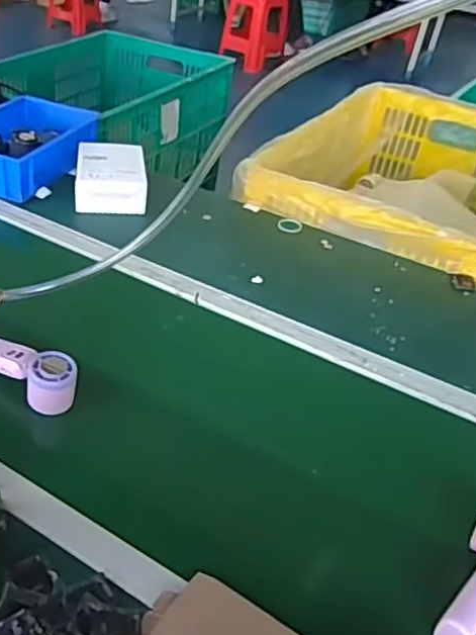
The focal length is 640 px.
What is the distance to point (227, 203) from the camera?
124.2cm

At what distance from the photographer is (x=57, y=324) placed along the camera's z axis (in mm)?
889

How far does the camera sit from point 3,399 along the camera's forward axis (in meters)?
0.740

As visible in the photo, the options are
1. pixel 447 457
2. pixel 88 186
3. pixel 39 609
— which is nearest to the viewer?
pixel 39 609

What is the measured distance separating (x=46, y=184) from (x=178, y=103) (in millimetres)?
579

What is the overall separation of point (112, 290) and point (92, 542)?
429 mm

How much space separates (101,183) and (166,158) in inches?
22.81

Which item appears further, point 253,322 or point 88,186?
point 88,186

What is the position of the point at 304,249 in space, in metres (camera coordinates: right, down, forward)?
(0.105, -0.114, 1.112)

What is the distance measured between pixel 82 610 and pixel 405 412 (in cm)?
48.9

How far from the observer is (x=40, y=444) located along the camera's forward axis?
0.744m

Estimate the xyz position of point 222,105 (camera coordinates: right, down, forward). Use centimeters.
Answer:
(-5.1, -56.9, 176.2)

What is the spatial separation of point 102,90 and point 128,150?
0.850 meters

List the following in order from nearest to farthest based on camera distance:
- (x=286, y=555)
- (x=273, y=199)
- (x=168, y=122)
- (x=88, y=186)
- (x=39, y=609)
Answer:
(x=39, y=609) < (x=286, y=555) < (x=88, y=186) < (x=273, y=199) < (x=168, y=122)

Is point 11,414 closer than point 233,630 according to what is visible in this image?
No

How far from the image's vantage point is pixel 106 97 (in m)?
1.930

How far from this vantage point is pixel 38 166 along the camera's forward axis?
3.634ft

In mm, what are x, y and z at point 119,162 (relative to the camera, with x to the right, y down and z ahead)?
(-215, -278, 1138)

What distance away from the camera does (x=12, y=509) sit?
1.977 ft

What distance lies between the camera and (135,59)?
188.2cm

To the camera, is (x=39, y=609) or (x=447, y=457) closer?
(x=39, y=609)

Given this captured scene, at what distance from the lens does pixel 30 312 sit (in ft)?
2.902

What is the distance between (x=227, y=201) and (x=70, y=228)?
12.43 inches
